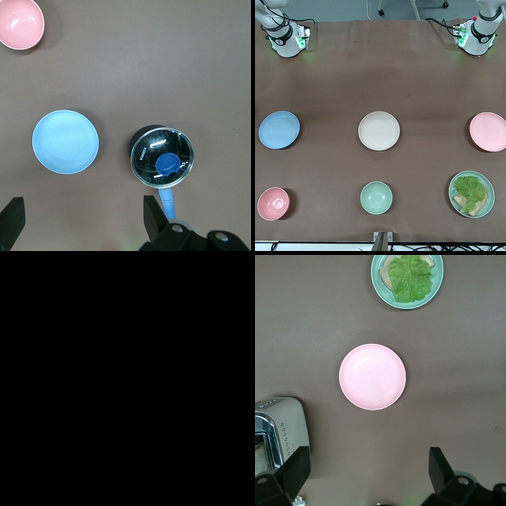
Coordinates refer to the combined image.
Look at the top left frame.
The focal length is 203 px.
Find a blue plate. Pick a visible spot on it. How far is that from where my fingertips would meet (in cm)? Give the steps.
Where the fingertips would meet: pixel (84, 199), depth ≈ 16.4 cm
Blue plate: pixel (65, 142), depth ≈ 62.1 cm
Ahead = object depth - fingertip depth = 62.1 - 16.4 = 45.7 cm
Right of the fingertips ≈ -8.7 cm
Down from the fingertips ≈ -1.2 cm
Total distance = sqrt(ahead^2 + right^2 + down^2) = sqrt(45.7^2 + (-8.7)^2 + (-1.2)^2) = 46.5 cm
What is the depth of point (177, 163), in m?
0.496
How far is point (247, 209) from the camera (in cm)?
65.0
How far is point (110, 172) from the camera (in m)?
0.639
